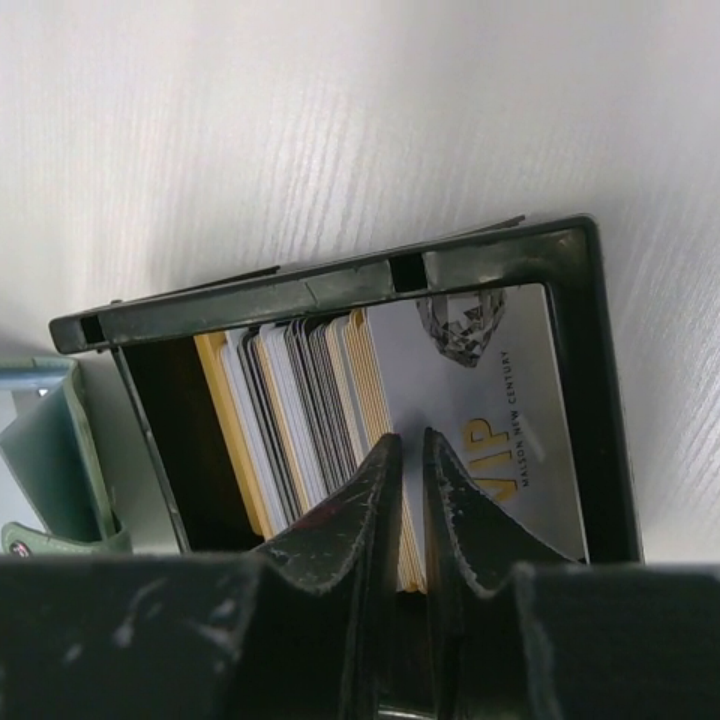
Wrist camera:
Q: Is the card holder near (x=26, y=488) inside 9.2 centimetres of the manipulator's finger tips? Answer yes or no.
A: no
